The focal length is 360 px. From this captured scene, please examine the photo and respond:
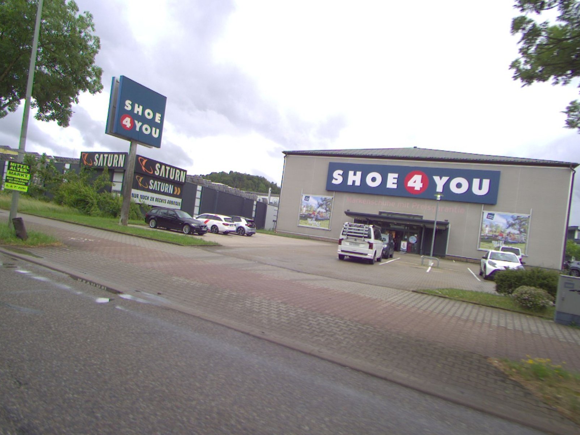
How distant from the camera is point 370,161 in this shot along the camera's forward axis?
137 feet

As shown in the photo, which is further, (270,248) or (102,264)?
(270,248)

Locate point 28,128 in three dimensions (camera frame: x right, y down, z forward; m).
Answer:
(-8.47, -2.78, 11.55)

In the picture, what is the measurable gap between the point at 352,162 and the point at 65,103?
31.8 meters

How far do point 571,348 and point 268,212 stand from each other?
58358mm

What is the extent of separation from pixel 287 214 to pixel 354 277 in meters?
33.2

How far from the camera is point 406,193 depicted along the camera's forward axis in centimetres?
3947

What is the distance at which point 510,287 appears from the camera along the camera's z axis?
35.8ft

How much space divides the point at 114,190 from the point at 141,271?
31960 millimetres

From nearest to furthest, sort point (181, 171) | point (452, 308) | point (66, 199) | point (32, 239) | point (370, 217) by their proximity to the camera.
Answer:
point (452, 308)
point (32, 239)
point (66, 199)
point (370, 217)
point (181, 171)

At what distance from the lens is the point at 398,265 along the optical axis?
20.7 m

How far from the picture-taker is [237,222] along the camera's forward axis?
30324 mm

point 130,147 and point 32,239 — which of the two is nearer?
point 32,239

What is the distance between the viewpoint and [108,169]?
31.1 m

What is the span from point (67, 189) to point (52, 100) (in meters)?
15.2

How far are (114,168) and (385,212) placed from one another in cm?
2906

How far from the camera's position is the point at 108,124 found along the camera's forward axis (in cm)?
1935

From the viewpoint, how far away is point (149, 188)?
123 feet

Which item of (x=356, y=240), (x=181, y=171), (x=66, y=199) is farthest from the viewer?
(x=181, y=171)

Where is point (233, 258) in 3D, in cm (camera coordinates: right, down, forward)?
(-215, 150, 1358)

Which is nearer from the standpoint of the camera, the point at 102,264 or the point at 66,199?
the point at 102,264

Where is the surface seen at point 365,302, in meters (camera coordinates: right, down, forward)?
(1.72, 1.86, 8.09)

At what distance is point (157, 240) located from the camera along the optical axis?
16.1 metres
